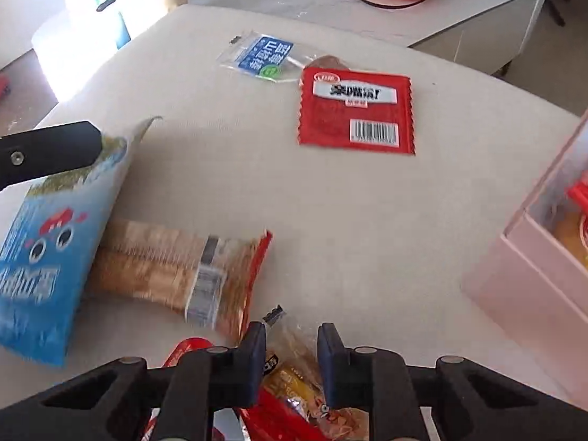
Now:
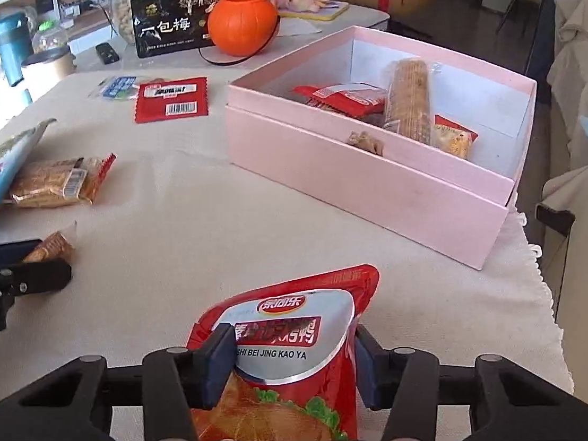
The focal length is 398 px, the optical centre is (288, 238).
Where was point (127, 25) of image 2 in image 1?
out of view
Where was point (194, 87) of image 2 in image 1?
[393, 94]
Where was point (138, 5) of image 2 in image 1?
out of view
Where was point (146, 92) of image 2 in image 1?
[317, 86]
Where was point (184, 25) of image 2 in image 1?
out of view
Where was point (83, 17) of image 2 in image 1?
out of view
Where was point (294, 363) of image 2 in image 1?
out of view
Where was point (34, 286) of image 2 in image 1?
out of view
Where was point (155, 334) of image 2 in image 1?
out of view
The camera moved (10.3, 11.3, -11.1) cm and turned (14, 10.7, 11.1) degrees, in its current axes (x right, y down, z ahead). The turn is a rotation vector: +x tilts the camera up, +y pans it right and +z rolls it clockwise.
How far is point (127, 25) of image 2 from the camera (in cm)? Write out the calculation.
Same point in image 1: out of view, so can't triangulate
Estimated depth ≈ 79.2 cm
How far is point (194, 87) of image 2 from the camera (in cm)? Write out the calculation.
Same point in image 1: (393, 94)
Lens distortion: too large to triangulate
Estimated depth ≈ 36.8 cm
